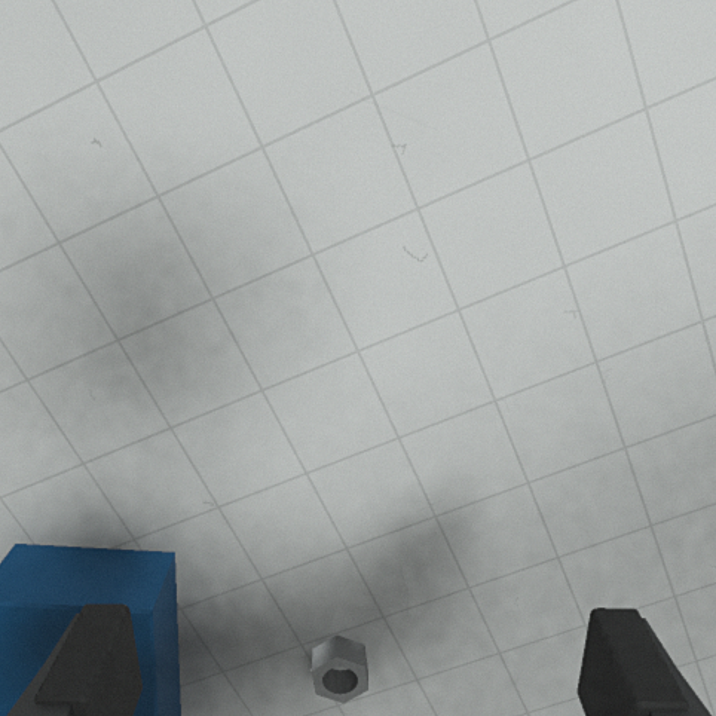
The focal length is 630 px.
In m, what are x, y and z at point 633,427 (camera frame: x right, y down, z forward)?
(0.073, 0.018, 0.170)

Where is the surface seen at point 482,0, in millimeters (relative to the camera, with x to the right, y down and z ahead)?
(26, -76, 132)

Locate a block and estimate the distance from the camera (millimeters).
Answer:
(48, 603), 161 millimeters

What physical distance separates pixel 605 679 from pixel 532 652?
0.11 metres

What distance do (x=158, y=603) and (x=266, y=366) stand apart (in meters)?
0.07

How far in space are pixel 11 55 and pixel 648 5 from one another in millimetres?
137

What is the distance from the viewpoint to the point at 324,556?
0.18 m

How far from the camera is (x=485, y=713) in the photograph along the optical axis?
20.8 cm

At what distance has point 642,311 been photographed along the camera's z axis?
0.16m

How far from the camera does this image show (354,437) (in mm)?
170

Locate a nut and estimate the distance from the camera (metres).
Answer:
(340, 679), 0.198 metres

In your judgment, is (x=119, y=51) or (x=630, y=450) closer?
(x=119, y=51)

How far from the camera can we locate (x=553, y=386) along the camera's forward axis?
165 mm

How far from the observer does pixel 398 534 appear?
7.17 inches

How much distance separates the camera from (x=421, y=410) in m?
0.17

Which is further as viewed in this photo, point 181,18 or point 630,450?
point 630,450

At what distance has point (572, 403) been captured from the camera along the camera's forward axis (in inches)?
6.58

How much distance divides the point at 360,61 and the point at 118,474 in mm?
123
